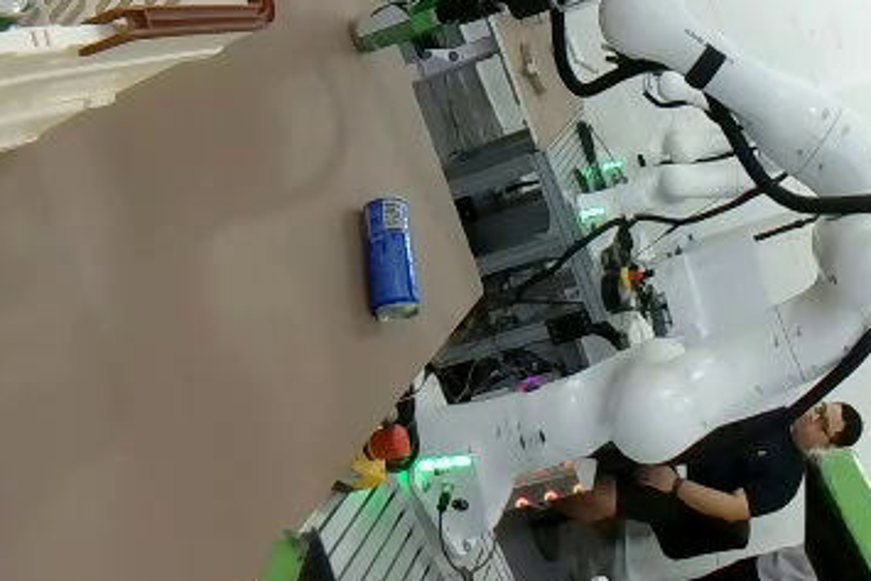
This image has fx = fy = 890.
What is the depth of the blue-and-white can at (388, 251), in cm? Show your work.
Actual size: about 13.6 cm
Edge pixels: (381, 197), (396, 314)
Apparent size = sqrt((396 - 381)^2 + (314 - 197)^2) = 118 px
Distance = focal length * actual size / apparent size = 890 * 13.6 / 118 = 102.6 cm
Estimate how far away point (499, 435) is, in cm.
116.8
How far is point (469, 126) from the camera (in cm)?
423.5
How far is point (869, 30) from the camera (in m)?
4.404
